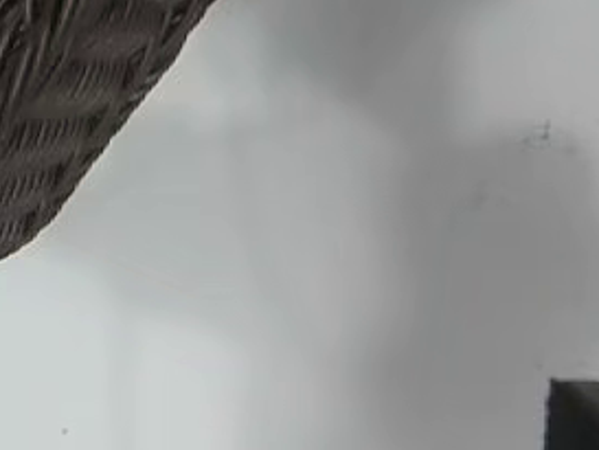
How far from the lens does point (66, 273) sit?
1.177 feet

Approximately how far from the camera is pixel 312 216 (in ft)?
1.079

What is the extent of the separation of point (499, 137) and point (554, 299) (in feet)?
0.152

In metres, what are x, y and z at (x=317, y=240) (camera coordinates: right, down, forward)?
(0.005, 0.004, 0.327)

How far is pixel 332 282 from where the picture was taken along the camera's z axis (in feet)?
1.061

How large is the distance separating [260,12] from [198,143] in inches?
1.77

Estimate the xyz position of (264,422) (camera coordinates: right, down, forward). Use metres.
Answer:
(-0.010, 0.057, 0.325)

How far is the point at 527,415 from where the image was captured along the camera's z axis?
0.298 m

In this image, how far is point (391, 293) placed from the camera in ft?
1.038

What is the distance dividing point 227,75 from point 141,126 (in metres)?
0.033

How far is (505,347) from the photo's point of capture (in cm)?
30.2

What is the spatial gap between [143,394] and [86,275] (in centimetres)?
4.3

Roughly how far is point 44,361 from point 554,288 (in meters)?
0.161

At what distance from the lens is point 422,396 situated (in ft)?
1.013

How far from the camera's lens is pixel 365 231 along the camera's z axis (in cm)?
32.2

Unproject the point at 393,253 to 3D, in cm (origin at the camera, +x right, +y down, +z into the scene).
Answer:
(2.6, 0.8, 31.8)

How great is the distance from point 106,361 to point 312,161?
9.0 cm

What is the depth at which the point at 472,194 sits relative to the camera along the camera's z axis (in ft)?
1.022
